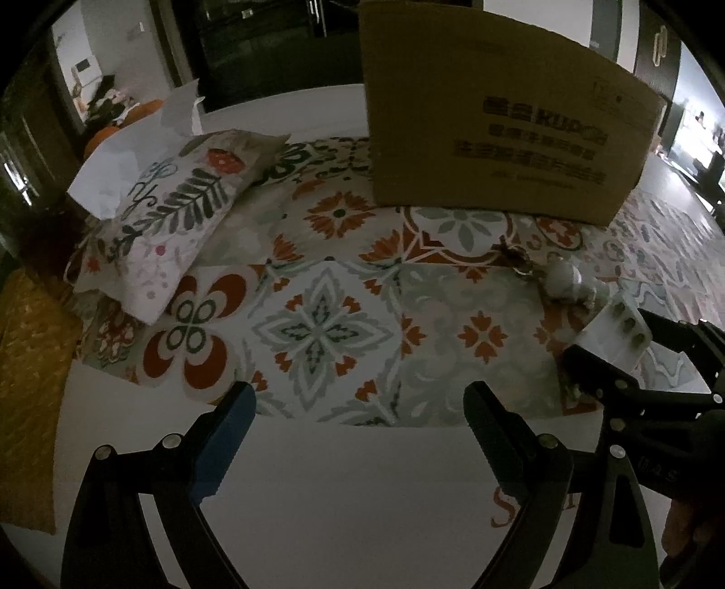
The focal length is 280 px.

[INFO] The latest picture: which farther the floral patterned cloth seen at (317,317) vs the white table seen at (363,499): the floral patterned cloth
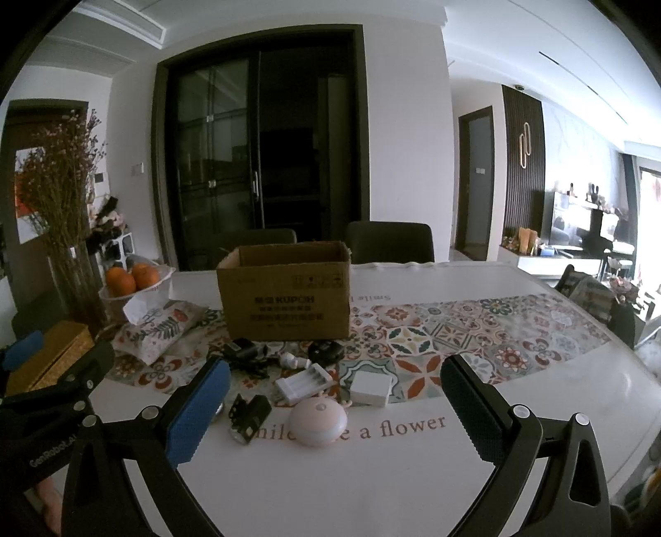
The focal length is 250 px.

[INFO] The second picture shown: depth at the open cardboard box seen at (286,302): 42.7 cm
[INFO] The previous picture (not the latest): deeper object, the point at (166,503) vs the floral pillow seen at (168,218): the floral pillow seen at (168,218)
